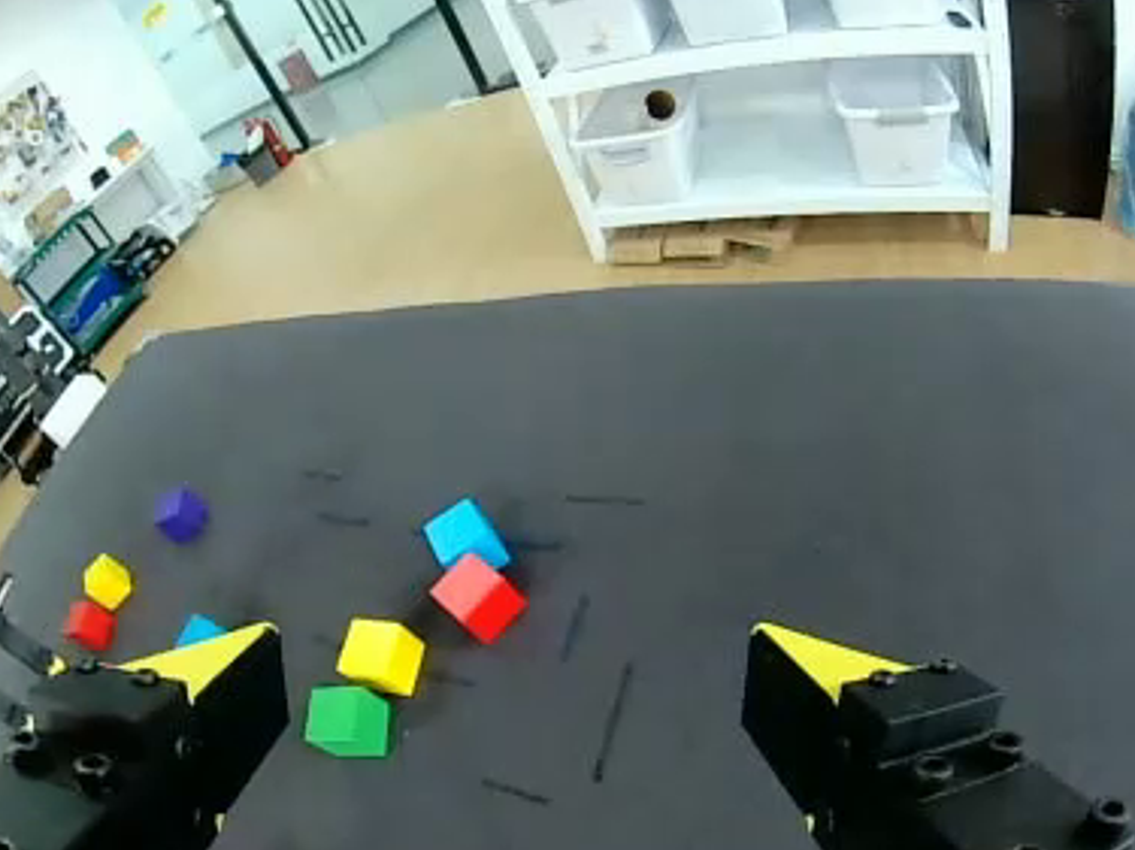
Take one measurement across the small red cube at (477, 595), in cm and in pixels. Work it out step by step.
True size ≈ 3.9 cm
Edges: (450, 568), (506, 624)
Apparent size = √((506 - 450)² + (624 - 568)²) = 79 px
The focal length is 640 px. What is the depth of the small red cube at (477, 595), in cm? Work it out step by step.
Depth = focal length × true size / apparent size = 640 × 3.9 / 79 = 31.6 cm
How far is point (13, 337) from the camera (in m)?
2.054
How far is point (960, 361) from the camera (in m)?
0.307
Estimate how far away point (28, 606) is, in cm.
51.7
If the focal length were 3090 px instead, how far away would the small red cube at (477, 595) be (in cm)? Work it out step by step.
Depth = focal length × true size / apparent size = 3090 × 3.9 / 79 = 152.5 cm
